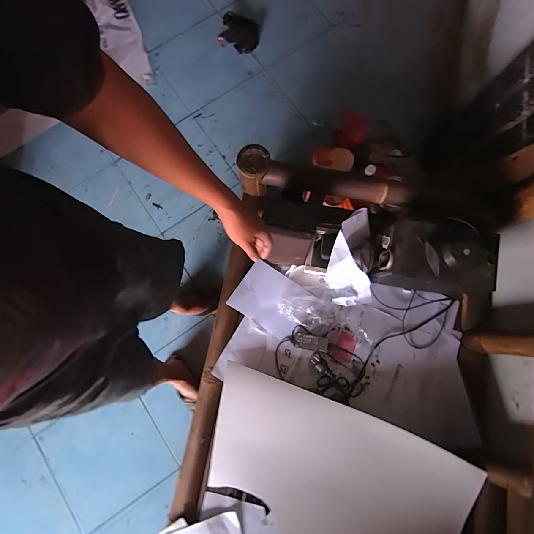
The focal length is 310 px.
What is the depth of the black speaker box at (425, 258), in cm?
78.7
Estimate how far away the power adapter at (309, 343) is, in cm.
85.4
